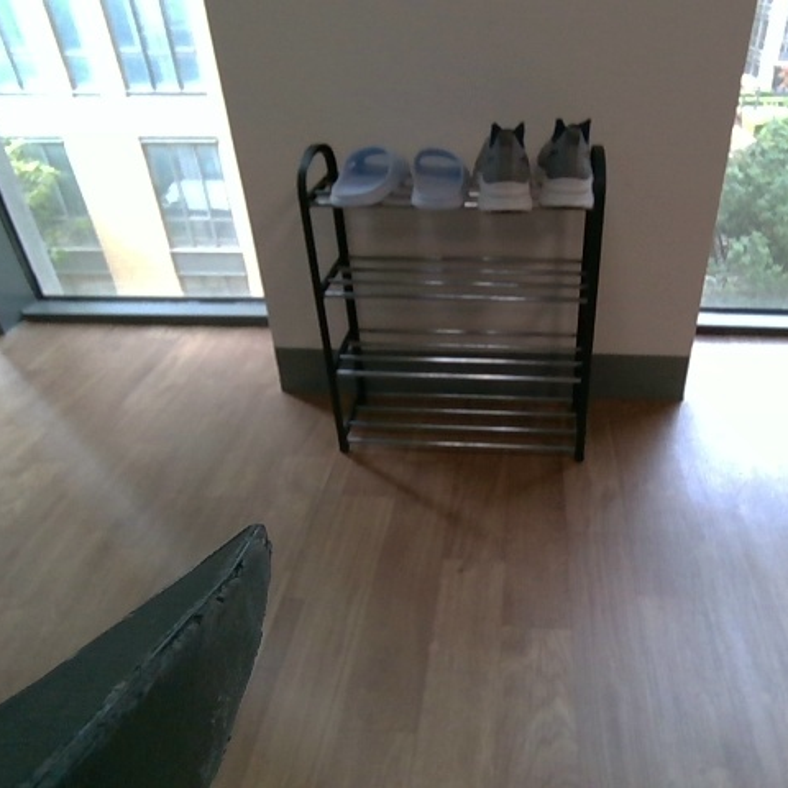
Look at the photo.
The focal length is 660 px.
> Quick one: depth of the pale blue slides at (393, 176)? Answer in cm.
About 112.7 cm.
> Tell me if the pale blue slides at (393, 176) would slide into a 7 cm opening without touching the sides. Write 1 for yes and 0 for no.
0
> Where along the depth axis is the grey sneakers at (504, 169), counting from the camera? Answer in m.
About 1.064 m.
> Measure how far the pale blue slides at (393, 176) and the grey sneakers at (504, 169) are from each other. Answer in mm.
About 202 mm.
